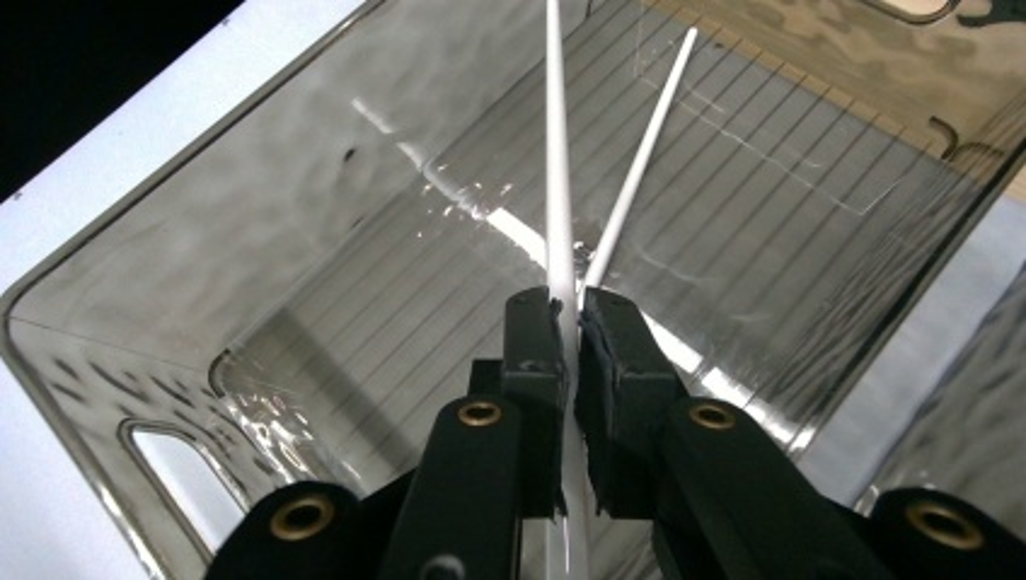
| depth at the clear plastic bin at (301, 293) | 204 millimetres. |
